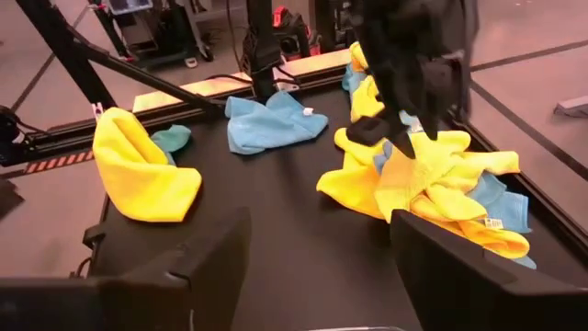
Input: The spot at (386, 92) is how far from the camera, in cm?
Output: 37.4 centimeters
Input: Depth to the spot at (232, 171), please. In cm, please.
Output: 60.7 centimeters
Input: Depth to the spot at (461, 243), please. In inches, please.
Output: 3.0 inches
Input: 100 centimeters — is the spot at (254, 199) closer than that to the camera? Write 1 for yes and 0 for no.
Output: 1
